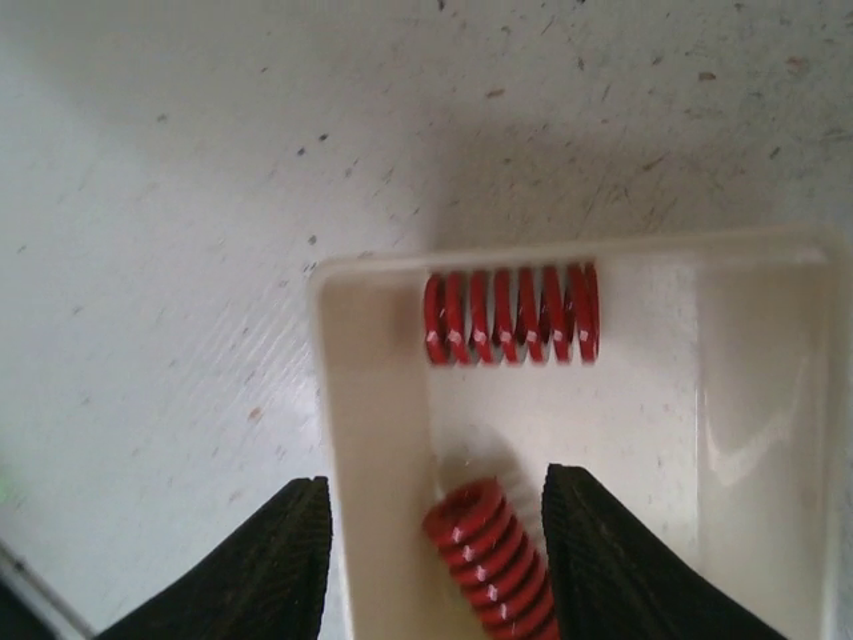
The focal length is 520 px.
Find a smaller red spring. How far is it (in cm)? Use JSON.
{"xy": [475, 530], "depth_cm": 16.4}
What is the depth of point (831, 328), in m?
0.155
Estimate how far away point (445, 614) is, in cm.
19.6
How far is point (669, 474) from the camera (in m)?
0.171
